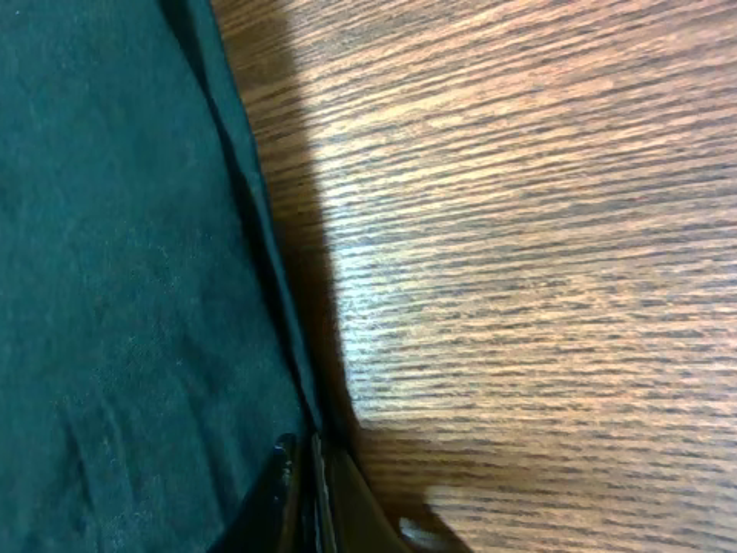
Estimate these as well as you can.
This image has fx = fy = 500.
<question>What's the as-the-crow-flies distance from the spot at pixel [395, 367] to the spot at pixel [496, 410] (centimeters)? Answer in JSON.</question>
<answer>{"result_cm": 2.0}</answer>
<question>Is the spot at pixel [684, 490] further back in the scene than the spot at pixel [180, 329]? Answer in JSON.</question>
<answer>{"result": false}</answer>
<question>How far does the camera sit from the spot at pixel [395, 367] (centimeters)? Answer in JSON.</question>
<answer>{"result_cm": 9.7}</answer>
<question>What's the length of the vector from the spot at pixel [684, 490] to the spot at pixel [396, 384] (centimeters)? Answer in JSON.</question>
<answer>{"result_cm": 4.7}</answer>
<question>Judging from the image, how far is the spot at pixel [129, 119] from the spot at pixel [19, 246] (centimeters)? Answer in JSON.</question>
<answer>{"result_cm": 5.2}</answer>
